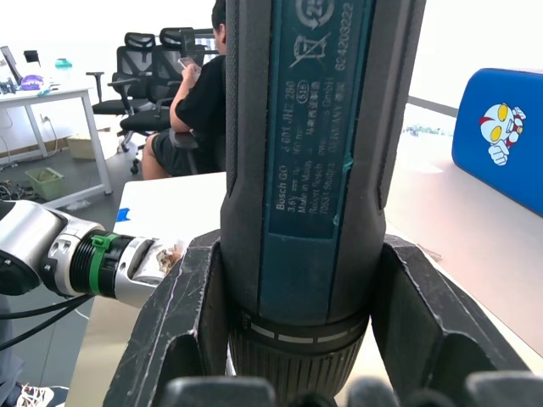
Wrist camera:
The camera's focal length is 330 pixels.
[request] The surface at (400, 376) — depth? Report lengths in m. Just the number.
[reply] 0.067
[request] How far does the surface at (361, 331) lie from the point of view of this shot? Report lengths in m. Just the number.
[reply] 0.079
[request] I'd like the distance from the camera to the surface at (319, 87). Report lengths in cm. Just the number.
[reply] 5.6
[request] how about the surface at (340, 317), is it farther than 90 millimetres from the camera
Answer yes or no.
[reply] No.
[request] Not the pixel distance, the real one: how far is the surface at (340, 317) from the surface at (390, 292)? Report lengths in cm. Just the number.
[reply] 1.2
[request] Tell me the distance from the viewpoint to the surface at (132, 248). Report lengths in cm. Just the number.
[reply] 27.2
